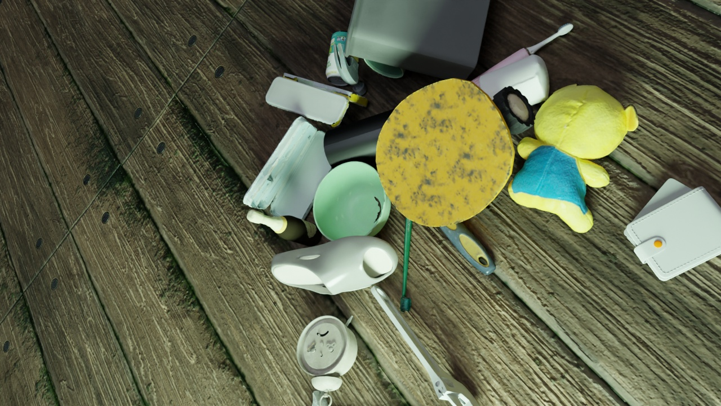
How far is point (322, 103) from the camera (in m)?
1.018
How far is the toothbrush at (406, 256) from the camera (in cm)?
90.1
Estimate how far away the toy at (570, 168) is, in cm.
77.5
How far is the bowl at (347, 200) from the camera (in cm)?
94.2
